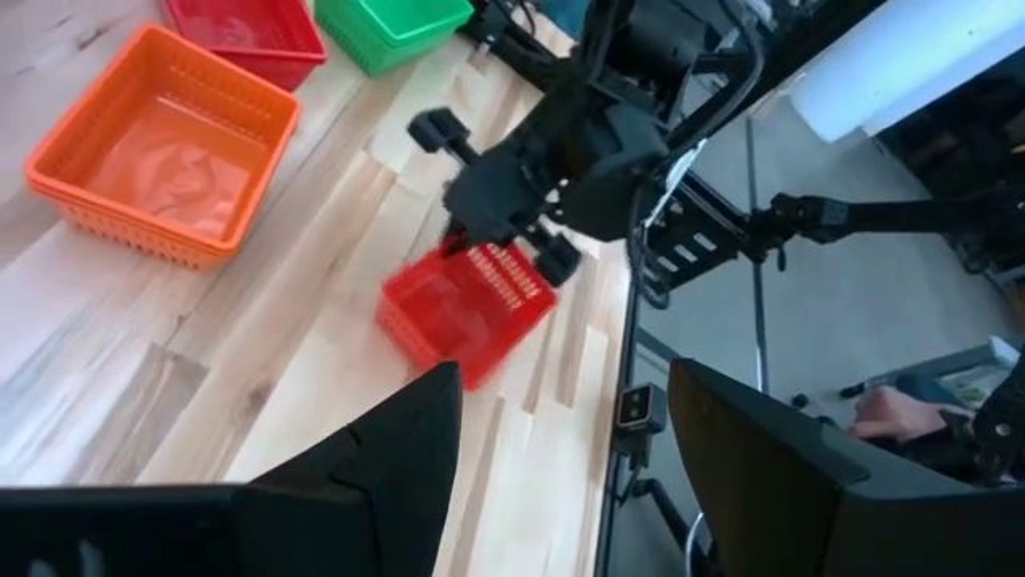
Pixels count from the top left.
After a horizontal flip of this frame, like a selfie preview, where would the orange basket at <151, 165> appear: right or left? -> right
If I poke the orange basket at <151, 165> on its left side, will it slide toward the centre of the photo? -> yes
